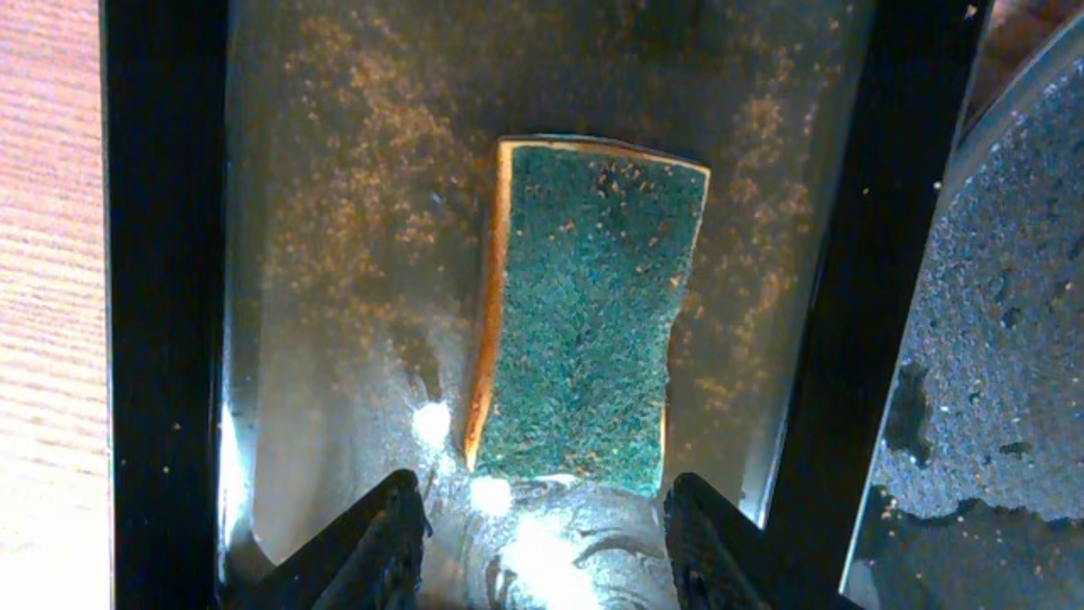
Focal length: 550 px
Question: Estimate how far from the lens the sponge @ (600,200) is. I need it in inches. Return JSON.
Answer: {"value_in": 5.2}

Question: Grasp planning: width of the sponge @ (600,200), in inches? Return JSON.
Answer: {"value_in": 1.8}

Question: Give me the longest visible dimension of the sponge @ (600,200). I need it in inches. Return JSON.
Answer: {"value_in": 3.4}

